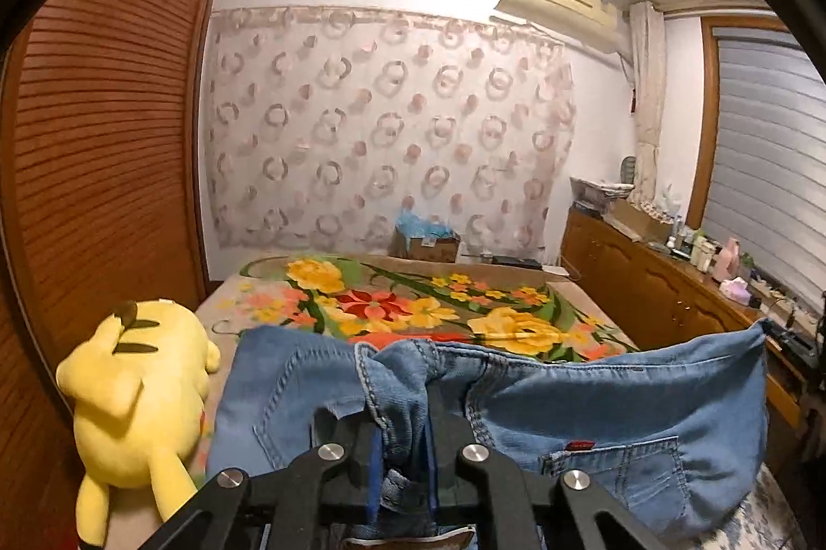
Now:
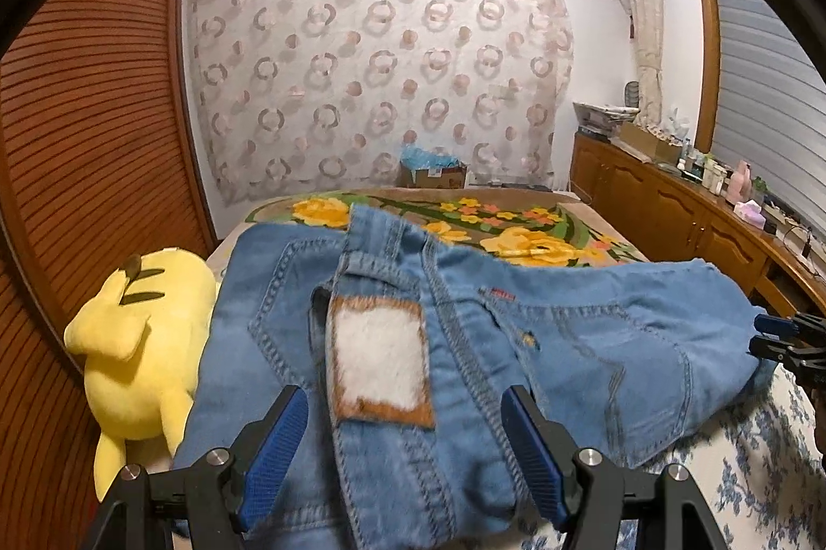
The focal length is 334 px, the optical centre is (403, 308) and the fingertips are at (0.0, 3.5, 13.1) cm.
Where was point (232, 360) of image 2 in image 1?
[237, 457]
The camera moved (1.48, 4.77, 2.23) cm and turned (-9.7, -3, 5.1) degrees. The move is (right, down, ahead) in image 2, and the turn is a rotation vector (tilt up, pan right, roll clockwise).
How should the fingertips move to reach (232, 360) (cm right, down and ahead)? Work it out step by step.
In image 1: (237, 457)
Lens distortion: too large to triangulate
Depth by eye ≈ 19.0 cm
Right of the camera ≈ -10.8 cm
Down from the camera ≈ 3.3 cm
From the fingertips = (right, down, depth) - fingertips = (-10.8, 3.3, 19.0) - (0.0, 3.5, 13.1) = (-10.8, -0.2, 5.9) cm
Between the fingers? no
